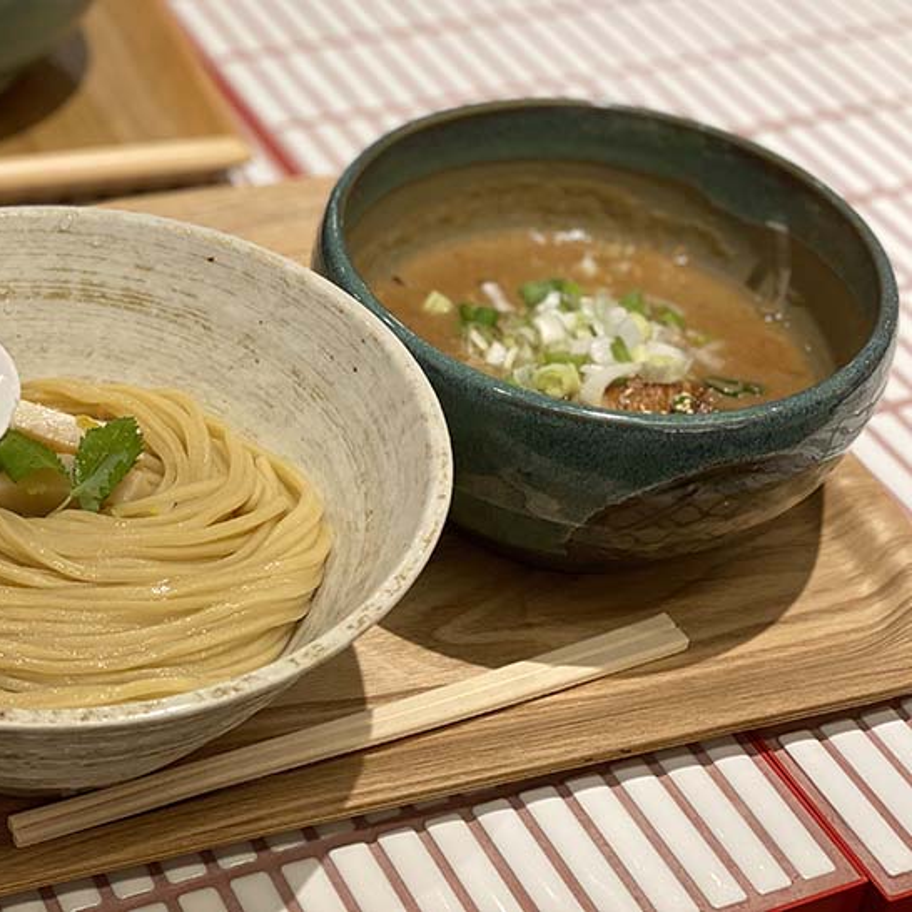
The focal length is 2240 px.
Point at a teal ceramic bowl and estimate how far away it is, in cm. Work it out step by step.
Position in the image: (605, 451)
Edge pixels: (359, 156), (820, 481)
Size in pixels = sqrt((820 - 359)^2 + (481 - 156)^2) = 564 px
Physical size: about 16.3 cm
Depth = focal length * physical size / size in pixels = 2240 * 16.3 / 564 = 64.7 cm
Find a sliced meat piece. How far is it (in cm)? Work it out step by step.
Position in the image: (660, 398)
Edge pixels: (603, 396), (712, 400)
Size in pixels = sqrt((712 - 603)^2 + (400 - 396)^2) = 109 px
Physical size: about 3.4 cm
Depth = focal length * physical size / size in pixels = 2240 * 3.4 / 109 = 69.9 cm
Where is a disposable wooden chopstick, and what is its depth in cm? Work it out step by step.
Position in the image: (359, 730)
Edge pixels: (14, 836), (680, 635)
Size in pixels = sqrt((680 - 14)^2 + (836 - 635)^2) = 696 px
Physical size: about 19.3 cm
Depth = focal length * physical size / size in pixels = 2240 * 19.3 / 696 = 62.1 cm
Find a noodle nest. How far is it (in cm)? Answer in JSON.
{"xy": [82, 575], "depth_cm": 61.5}
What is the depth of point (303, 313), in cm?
65.7
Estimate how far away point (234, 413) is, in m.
0.684
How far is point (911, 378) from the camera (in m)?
0.814
